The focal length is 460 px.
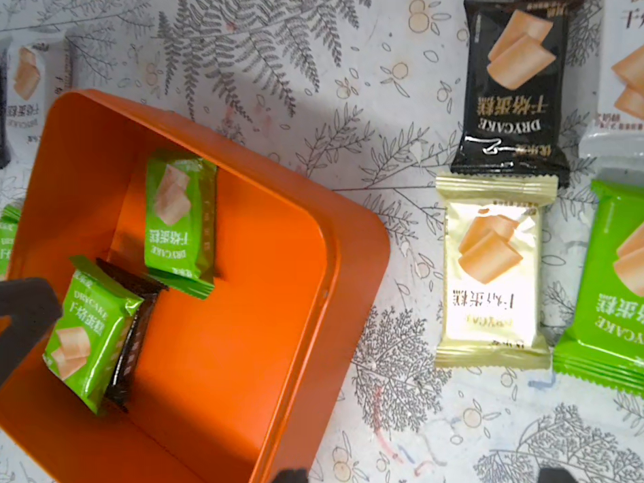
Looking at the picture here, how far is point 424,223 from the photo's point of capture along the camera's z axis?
22.7cm

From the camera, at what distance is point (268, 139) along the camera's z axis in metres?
0.276

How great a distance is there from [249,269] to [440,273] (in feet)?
0.378

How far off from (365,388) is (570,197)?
0.457 ft

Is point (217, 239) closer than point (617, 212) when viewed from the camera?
No

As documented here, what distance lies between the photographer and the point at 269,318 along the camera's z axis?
0.276 metres

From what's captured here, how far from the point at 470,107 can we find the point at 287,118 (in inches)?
4.36

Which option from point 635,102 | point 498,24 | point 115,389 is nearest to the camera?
point 635,102

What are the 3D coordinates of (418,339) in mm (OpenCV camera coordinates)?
(50, 46, 230)

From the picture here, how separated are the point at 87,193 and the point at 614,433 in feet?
1.027

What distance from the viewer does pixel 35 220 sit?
11.64 inches

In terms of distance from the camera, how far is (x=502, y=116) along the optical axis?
189 mm

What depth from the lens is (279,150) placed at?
0.892 feet

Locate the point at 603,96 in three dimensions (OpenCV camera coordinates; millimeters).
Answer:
(115, -56, 167)

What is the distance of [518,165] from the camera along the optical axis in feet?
0.623

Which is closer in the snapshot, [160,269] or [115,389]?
[160,269]

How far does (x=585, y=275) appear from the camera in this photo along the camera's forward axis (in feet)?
0.572

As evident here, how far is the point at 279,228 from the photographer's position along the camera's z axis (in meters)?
0.270

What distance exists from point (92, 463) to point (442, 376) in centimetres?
20.6

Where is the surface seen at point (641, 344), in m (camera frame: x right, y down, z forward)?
(0.128, 0.039, 0.161)

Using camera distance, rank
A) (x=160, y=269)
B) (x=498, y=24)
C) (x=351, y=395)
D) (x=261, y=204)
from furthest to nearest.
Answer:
(x=160, y=269)
(x=261, y=204)
(x=351, y=395)
(x=498, y=24)

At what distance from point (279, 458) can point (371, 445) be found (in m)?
0.053

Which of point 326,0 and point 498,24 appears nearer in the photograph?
point 498,24
